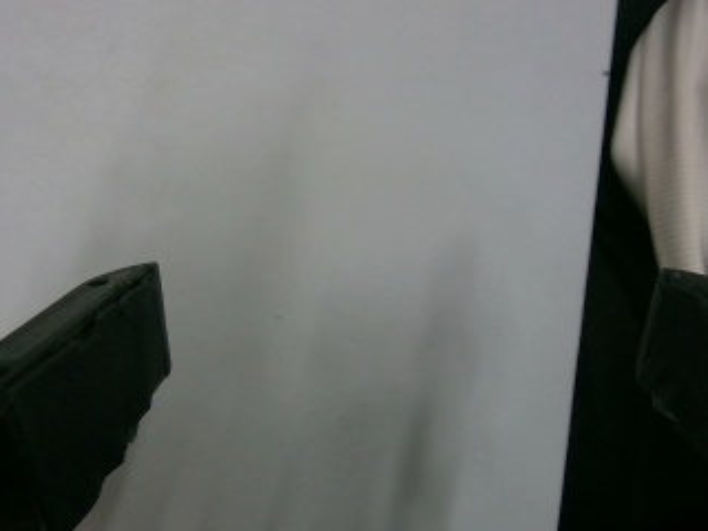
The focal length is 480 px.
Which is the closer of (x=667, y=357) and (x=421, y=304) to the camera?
(x=667, y=357)

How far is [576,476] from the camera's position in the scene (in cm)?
19.8

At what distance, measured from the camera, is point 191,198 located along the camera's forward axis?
16.2cm

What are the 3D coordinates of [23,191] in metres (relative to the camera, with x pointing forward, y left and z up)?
(0.158, 0.110, 0.025)

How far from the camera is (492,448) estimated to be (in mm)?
152

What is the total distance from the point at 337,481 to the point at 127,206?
4.41 inches

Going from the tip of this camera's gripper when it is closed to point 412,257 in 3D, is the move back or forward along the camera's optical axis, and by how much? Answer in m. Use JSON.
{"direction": "forward", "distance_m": 0.051}

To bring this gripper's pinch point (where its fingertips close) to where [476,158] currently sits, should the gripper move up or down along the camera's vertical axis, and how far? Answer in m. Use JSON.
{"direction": "up", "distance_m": 0.046}

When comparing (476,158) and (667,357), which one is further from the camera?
(476,158)

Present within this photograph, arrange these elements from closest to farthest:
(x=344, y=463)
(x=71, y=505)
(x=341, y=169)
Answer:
1. (x=71, y=505)
2. (x=344, y=463)
3. (x=341, y=169)

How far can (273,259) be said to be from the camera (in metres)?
0.160

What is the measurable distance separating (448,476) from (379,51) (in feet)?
0.497

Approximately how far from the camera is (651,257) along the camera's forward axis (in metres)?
0.218

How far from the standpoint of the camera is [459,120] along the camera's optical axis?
17.6cm

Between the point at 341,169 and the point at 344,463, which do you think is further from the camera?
the point at 341,169

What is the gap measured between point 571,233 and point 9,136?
0.649ft

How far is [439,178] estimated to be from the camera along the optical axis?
0.171 m

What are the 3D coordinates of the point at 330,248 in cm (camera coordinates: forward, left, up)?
(16.2, 0.8, 0.6)

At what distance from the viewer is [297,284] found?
15.9 centimetres

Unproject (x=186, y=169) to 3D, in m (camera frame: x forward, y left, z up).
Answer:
(0.164, 0.057, 0.033)

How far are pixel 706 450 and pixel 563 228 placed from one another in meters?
0.105

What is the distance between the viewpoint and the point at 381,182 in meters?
0.169

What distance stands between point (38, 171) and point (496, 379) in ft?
0.551

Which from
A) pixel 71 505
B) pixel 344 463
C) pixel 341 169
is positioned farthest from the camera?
pixel 341 169

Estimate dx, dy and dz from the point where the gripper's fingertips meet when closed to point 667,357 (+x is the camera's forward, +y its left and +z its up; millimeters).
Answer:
(-29, -44, -10)

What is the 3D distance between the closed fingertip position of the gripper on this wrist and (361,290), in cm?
4.8

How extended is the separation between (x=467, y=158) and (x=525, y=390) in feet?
0.273
